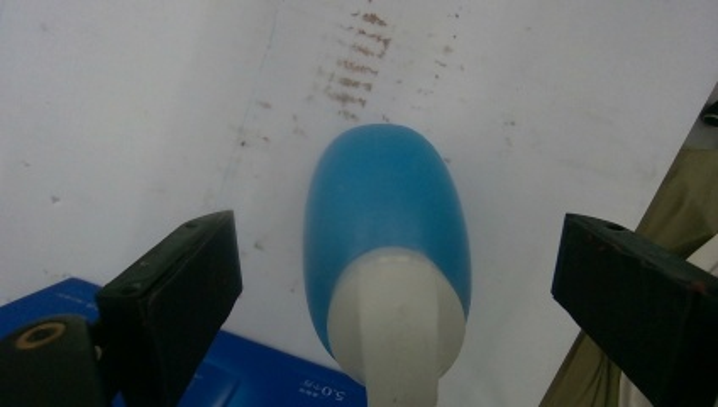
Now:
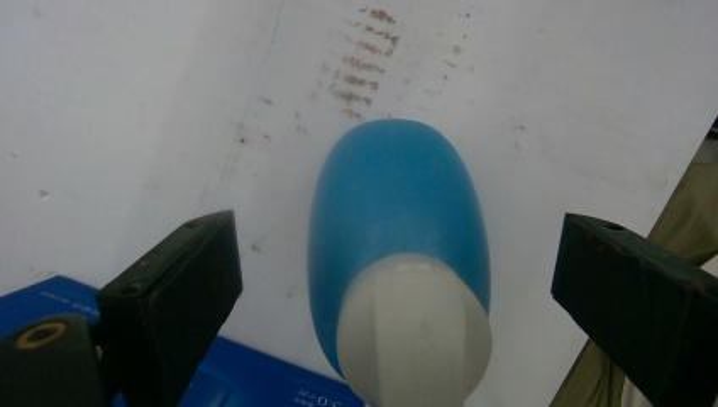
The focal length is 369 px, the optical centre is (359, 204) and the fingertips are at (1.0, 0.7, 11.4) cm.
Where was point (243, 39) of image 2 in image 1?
[240, 46]
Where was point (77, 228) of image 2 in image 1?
[88, 231]
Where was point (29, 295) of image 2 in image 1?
[46, 297]
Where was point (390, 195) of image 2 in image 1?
[378, 195]
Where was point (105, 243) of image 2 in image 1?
[115, 245]
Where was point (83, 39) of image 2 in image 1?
[87, 50]
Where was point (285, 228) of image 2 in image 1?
[286, 226]
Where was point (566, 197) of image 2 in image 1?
[558, 190]
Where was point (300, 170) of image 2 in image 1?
[299, 170]
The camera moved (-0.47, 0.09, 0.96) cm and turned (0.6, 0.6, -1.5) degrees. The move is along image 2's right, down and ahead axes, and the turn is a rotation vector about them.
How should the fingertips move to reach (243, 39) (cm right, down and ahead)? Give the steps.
Match in image 1: (240, 46)
Lens distortion: small
With the camera's turn undone = (240, 46) rotated by (-0.6, -0.6, 1.5) degrees = (240, 47)
Parallax in y = 47 - 39 = 8 px, too small to triangulate
Estimated depth ~ 24.4 cm
Right of the camera = (x - centre x) * depth / focal length = (243 - 359) * 24.4 / 369 = -7.7 cm
Down from the camera = (y - centre y) * depth / focal length = (39 - 204) * 24.4 / 369 = -10.9 cm
From the fingertips = (right, down, depth) - fingertips = (-7.7, -10.9, 24.4) - (1.0, 0.7, 11.4) = (-8.7, -11.6, 13.0) cm
Would the fingertips close on that exact spot? no
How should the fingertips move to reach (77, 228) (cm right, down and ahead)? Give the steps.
Match in image 1: (88, 231)
Lens distortion: small
With the camera's turn undone = (88, 231) rotated by (-0.6, -0.6, 1.5) degrees = (81, 228)
Parallax in x = 81 - 77 = 4 px, too small to triangulate
Estimated depth ~ 26.4 cm
Right of the camera ~ -20.4 cm
Down from the camera ~ 1.7 cm
From the fingertips = (right, down, depth) - fingertips = (-20.4, 1.7, 26.4) - (1.0, 0.7, 11.4) = (-21.4, 1.0, 15.0) cm
Would the fingertips close on that exact spot? no
